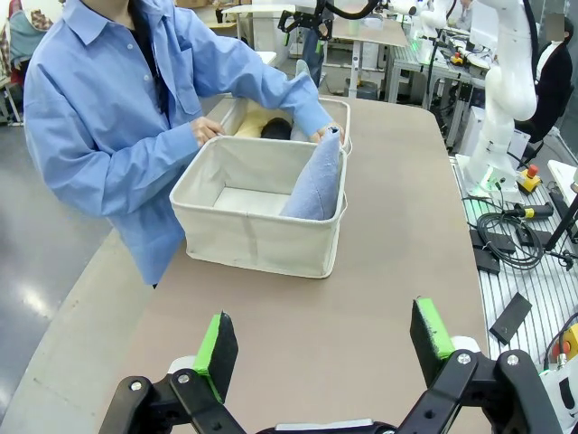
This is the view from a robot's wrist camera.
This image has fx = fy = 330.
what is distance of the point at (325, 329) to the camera 504 millimetres.
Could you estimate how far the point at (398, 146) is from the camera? 889 millimetres.
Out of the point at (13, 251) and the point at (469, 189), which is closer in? The point at (469, 189).
